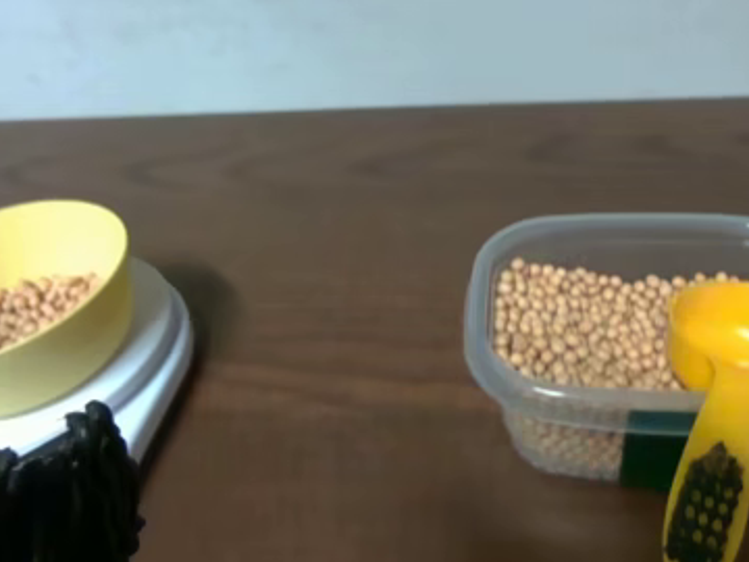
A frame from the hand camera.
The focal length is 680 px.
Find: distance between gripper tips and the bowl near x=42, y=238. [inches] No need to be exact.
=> Roughly 13in.
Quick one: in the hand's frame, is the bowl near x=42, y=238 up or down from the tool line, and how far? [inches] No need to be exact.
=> 3in down.
